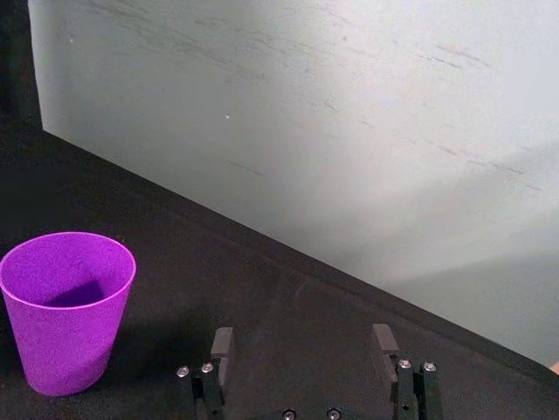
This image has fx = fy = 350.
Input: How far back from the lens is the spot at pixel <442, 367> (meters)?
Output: Its depth is about 0.330m.
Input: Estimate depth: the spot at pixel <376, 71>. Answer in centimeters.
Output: Somewhere near 59.3cm.
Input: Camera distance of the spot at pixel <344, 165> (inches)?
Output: 26.3in from the camera.
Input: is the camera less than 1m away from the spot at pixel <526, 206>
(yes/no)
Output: yes
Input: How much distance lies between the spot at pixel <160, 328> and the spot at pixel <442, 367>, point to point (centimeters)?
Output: About 26.5cm.
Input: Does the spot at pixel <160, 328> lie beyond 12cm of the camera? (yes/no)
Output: yes
